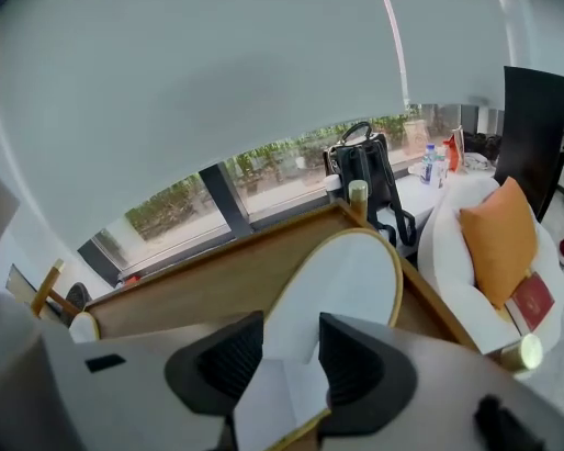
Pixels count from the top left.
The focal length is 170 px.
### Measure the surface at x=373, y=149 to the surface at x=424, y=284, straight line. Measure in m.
They're about 0.567m apart.

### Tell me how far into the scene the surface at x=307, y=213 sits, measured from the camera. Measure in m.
It's about 0.248m away.

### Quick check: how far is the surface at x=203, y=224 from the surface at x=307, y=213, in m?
I get 0.800m.

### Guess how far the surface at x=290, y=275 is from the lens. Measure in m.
I'd say 0.191m.

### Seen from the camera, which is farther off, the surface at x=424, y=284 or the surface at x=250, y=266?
It would be the surface at x=250, y=266.

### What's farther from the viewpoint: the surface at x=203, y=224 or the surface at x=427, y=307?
Looks like the surface at x=203, y=224.

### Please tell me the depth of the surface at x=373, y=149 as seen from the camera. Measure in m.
I'd say 0.525m.

